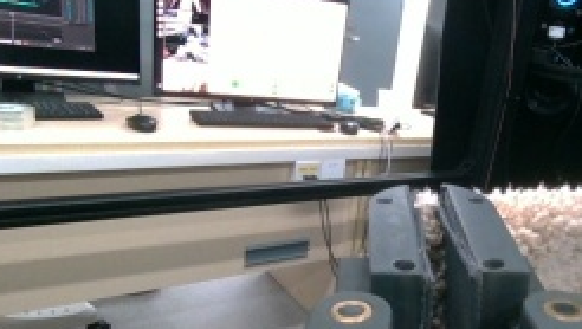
I need the depth offset of the spot at pixel <363, 221> relative to the spot at pixel <251, 159>, please. Give it in feet. Round it. Return JSON.
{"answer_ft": 1}
In this picture, how far from the camera is the spot at pixel <76, 294> in feet? Round it. Return JSON.
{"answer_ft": 4}
How far off is the spot at pixel <578, 112> from whoever took this picture in feet? Round it. Return JSON.
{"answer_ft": 4}
From where this photo was taken, how far away is the spot at pixel <154, 299> in feet? Round it. Return JSON.
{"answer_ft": 6}
